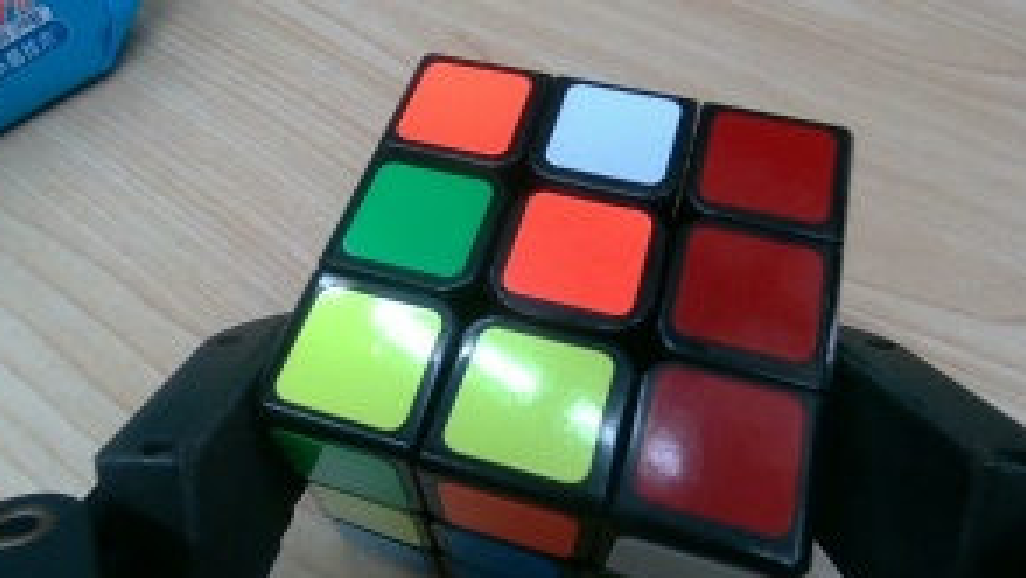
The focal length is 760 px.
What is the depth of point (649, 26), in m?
0.19
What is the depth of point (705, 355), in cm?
7.1
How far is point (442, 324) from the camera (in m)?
0.07
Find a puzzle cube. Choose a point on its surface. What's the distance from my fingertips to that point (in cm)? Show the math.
Where the fingertips would meet: at (524, 380), depth ≈ 11.2 cm
Puzzle cube: at (551, 373), depth ≈ 7.1 cm
Forward = object depth - fingertip depth = 7.1 - 11.2 = -4.1 cm
Right of the fingertips ≈ -0.1 cm
Down from the fingertips ≈ -0.3 cm
Distance = sqrt(forward^2 + right^2 + down^2) = sqrt((-4.1)^2 + (-0.1)^2 + (-0.3)^2) = 4.1 cm
